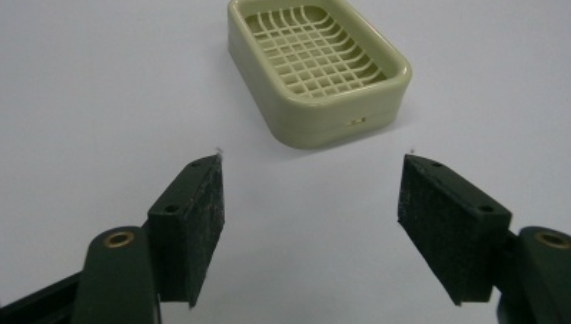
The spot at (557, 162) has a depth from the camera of 187 millimetres.
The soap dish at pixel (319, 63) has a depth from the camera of 209 millimetres.
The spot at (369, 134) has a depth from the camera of 191 millimetres.
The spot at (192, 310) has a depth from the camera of 127 millimetres.
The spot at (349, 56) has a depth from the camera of 214 millimetres.
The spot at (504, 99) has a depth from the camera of 218 millimetres.
